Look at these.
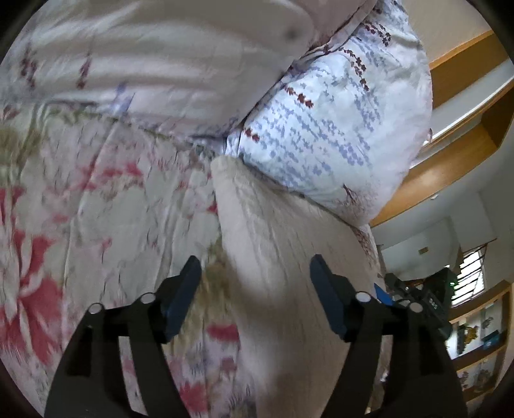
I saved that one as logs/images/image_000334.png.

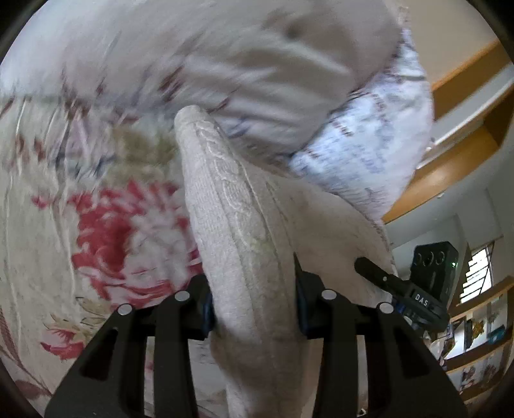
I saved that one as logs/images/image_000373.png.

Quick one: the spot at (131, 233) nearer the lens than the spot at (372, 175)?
Yes.
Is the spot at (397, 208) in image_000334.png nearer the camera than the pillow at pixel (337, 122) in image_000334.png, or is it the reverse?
pillow at pixel (337, 122) in image_000334.png
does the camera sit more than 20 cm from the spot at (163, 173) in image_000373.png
No.
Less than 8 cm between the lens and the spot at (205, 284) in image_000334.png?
No.
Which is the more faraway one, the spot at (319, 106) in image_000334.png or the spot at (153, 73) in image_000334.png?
spot at (319, 106) in image_000334.png
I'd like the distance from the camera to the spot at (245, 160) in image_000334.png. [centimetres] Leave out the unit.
21.0
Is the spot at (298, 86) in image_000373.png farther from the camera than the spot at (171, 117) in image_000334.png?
Yes.
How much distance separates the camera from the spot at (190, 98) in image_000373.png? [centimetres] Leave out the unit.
15.2
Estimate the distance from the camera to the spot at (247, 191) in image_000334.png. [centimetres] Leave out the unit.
16.9
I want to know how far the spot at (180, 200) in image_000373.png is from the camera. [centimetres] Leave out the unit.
15.0
